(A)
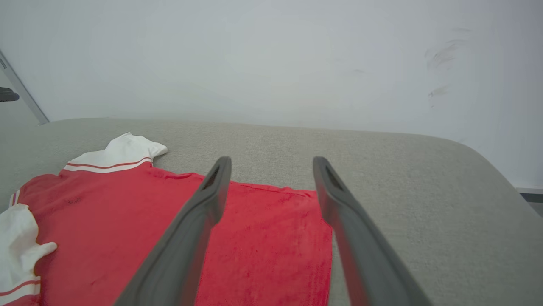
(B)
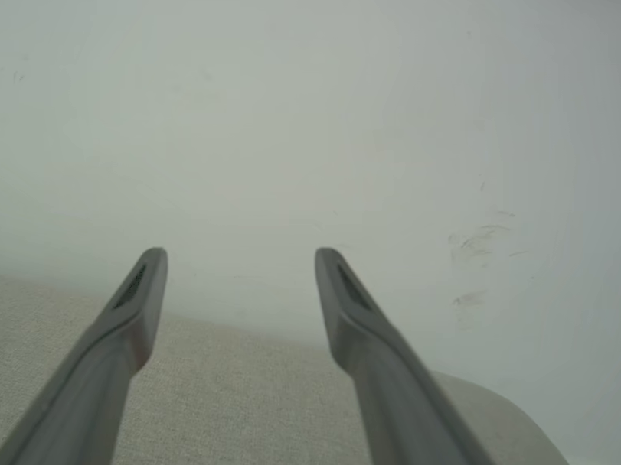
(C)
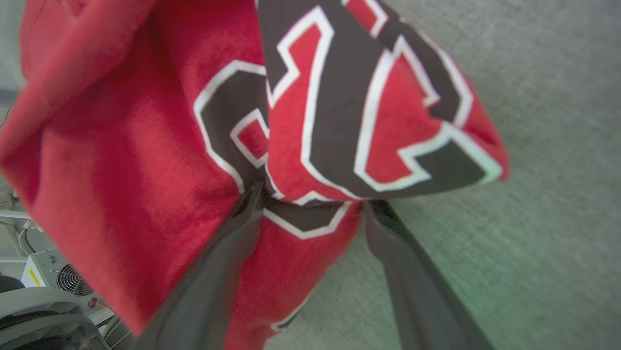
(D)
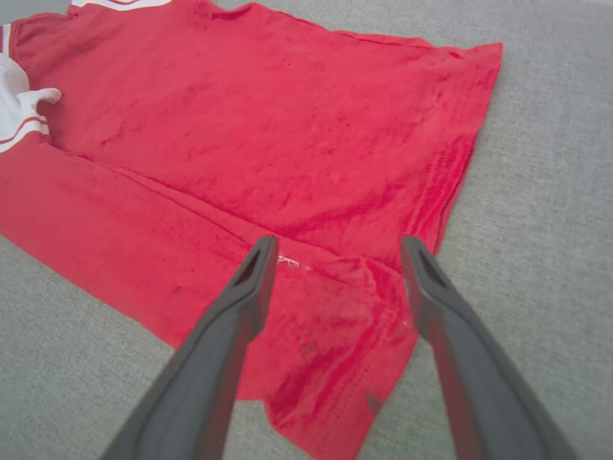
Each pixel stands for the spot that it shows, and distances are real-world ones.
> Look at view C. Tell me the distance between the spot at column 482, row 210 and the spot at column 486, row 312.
Around 34 millimeters, point to point.
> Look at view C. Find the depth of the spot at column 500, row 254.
Somewhere near 67 millimeters.
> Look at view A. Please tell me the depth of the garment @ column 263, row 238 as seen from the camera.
229 millimeters.
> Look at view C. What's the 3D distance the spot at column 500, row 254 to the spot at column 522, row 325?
Best guess: 25 millimeters.
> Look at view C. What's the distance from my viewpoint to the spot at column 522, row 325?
It's roughly 68 millimeters from the lens.
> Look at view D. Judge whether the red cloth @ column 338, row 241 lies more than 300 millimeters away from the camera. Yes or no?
No.
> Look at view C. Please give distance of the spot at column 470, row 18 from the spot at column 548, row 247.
They're about 67 millimeters apart.
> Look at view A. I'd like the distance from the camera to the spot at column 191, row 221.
It's roughly 69 millimeters from the lens.
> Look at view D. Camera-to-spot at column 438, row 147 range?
174 millimeters, roughly.
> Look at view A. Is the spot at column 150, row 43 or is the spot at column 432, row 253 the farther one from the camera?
The spot at column 150, row 43 is further away.
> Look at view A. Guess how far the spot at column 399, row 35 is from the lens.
Estimated at 467 millimeters.
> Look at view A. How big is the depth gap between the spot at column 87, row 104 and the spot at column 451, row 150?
by 424 millimeters
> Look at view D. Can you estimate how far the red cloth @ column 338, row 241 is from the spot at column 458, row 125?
102 millimeters or so.
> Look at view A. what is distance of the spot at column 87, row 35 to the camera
I'd say 623 millimeters.
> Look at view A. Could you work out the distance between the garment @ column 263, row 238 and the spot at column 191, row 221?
Somewhere around 178 millimeters.
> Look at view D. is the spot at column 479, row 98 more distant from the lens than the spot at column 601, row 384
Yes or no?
Yes.
